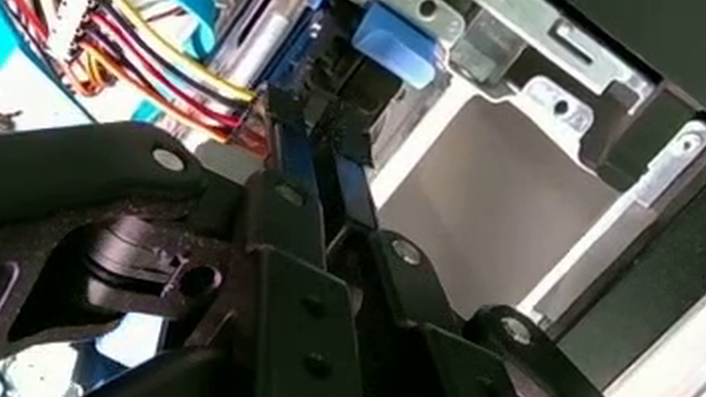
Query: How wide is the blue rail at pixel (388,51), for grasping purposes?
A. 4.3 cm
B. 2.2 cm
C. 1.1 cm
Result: C
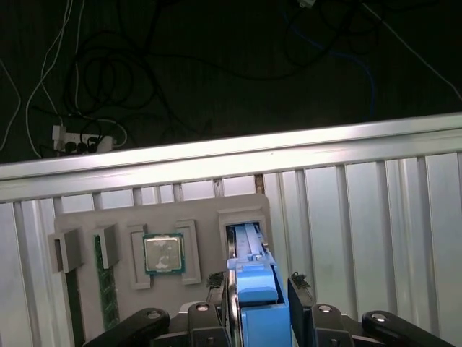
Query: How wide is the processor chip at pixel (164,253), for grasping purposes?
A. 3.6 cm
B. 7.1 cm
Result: A
